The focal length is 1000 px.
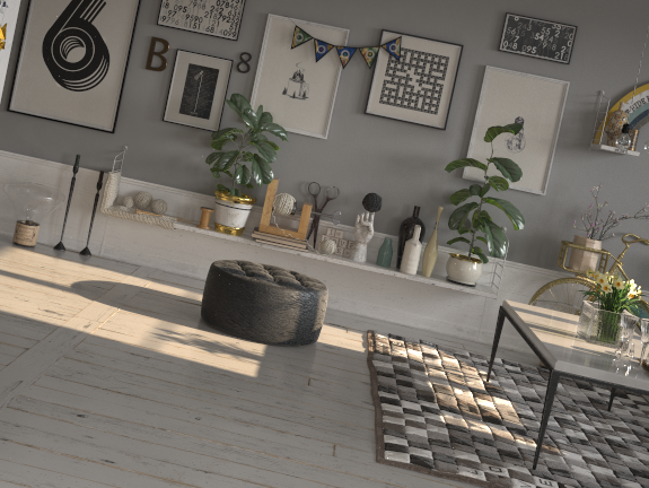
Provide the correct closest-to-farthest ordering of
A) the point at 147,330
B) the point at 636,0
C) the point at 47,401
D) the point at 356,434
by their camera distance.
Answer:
the point at 47,401
the point at 356,434
the point at 147,330
the point at 636,0

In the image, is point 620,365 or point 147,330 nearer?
point 620,365

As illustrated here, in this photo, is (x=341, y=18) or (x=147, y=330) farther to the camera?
(x=341, y=18)

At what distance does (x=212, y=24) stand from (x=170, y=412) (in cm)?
355

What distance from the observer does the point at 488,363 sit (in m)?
6.48

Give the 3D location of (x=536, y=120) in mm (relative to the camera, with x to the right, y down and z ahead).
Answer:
(1467, -860, 6991)

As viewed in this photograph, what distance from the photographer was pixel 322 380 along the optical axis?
5256mm

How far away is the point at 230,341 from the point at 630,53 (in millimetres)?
3477

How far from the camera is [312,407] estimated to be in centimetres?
475

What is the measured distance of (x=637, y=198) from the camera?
707 centimetres

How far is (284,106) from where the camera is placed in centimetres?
701

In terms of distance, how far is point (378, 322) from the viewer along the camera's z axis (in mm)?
7064

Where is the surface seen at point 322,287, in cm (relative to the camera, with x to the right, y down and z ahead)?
(-2, 25, 594)

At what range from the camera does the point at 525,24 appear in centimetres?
691

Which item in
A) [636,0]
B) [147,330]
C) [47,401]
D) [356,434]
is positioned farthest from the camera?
[636,0]

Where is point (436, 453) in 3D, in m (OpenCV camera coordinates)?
(0.47, 0.88, 4.42)

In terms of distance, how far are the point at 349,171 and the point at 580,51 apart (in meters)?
1.80

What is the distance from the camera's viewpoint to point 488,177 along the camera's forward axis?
692 centimetres

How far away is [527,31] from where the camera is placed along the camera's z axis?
6913mm

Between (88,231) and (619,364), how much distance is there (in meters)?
3.97

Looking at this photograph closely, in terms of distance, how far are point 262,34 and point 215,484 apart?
13.5 ft

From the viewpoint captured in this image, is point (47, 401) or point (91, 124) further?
point (91, 124)

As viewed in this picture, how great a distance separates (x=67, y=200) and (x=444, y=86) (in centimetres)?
282
